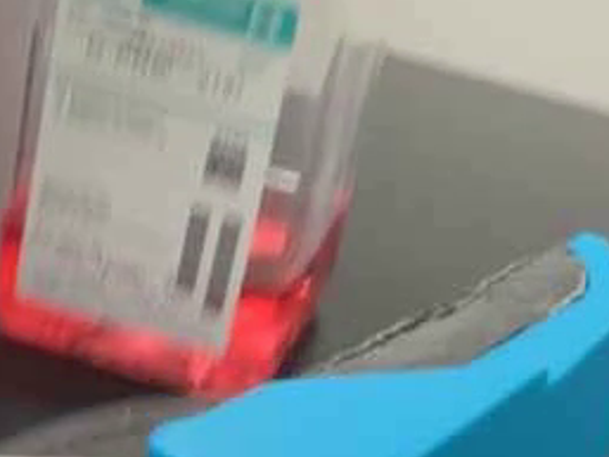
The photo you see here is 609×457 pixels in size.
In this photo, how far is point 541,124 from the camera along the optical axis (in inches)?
22.23

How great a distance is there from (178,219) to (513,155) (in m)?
0.285

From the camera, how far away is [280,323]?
26.7cm

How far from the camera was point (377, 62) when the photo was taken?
0.276m

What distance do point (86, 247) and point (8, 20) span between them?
0.258ft

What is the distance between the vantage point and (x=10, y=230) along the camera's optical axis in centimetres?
26.4

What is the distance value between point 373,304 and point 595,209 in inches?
6.62

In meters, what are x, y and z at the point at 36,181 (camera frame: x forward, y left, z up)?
(0.257, 0.062, 0.012)

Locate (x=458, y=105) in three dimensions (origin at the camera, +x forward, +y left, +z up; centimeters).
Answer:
(56.2, -8.4, 6.8)

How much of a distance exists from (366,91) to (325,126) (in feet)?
0.103

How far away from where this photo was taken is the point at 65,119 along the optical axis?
0.249 m

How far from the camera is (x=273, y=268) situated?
254mm

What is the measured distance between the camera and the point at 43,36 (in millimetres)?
245

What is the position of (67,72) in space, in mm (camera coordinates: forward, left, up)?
(245, 53, 36)

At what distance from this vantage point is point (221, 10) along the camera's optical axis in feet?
0.754

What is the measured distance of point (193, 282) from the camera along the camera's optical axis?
254mm

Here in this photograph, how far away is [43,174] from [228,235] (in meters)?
0.046
